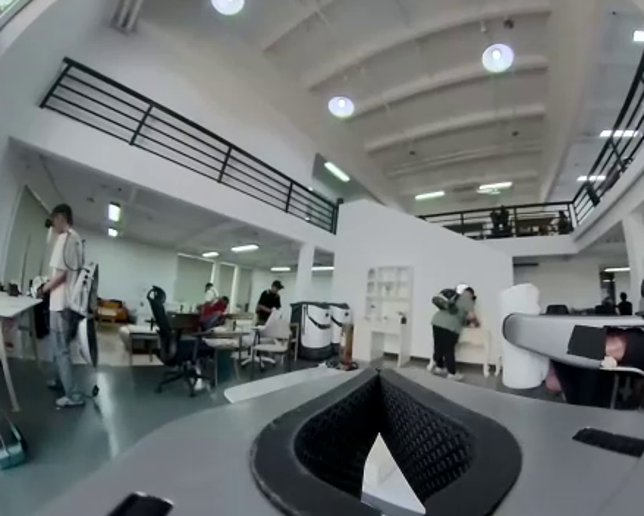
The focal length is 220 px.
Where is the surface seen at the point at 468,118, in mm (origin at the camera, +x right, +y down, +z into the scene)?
(3695, -3823, 4467)

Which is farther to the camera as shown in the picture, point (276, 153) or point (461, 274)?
point (276, 153)

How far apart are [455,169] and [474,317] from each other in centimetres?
562.4

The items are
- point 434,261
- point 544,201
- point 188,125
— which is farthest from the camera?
point 544,201

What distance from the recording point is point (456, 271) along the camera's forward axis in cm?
357.0

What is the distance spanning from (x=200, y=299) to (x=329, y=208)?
5.531 m

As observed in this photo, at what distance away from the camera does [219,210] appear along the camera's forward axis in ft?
11.624

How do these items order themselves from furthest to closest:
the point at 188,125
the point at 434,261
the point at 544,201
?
the point at 544,201, the point at 434,261, the point at 188,125

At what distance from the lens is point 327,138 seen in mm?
5579

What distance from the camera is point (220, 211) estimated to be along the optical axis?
11.704 ft

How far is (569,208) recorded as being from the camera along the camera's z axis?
10.544ft

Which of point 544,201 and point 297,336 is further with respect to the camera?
point 544,201

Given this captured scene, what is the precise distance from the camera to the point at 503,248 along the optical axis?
13.231 feet

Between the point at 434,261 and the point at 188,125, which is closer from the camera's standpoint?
the point at 188,125

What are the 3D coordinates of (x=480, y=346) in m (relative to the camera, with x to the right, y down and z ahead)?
(2.683, 1.578, 3.046)

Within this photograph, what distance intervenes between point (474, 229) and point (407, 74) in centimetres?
422.6

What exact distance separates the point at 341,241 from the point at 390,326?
2.396 metres

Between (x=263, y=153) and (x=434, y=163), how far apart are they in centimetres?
536.2

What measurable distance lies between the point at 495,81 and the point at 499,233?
381.1cm

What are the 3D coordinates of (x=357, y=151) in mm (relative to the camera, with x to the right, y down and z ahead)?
(1000, -3332, 6481)

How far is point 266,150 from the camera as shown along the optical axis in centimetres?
438.8

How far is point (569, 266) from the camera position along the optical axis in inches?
132.03

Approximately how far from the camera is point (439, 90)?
4.128m
